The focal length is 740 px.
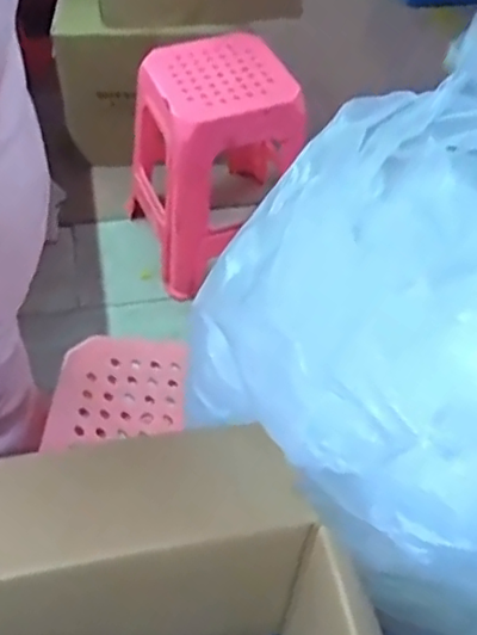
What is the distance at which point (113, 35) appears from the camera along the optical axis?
196.4cm

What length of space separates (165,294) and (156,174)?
30.0 cm

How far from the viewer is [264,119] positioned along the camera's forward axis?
5.482ft

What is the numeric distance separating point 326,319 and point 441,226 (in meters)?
0.228

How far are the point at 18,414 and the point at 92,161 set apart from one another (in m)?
1.293

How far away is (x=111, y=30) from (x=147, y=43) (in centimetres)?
10.0

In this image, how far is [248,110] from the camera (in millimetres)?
1628

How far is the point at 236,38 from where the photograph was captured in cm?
176.0

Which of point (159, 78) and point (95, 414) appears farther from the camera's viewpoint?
point (159, 78)

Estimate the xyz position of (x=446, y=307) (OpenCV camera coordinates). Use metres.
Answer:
(0.196, -0.009, 0.713)

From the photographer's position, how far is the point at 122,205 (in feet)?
6.911

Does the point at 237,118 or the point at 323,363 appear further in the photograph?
the point at 237,118

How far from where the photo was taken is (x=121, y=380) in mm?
1112

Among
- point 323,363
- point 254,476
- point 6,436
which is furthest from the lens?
point 6,436

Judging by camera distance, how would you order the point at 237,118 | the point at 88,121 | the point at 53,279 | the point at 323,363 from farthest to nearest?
the point at 88,121 → the point at 53,279 → the point at 237,118 → the point at 323,363

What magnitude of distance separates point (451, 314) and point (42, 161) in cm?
46.8

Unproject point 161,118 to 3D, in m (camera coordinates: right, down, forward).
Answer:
(-0.170, -0.438, 1.644)

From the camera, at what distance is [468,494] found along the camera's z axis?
60.9 cm

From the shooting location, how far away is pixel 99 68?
2.022 meters

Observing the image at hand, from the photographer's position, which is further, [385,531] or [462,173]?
[462,173]

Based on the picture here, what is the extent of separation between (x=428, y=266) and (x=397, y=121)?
0.229 metres

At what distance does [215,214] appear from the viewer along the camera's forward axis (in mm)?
2075

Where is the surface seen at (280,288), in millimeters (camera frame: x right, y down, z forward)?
(39, -27, 693)
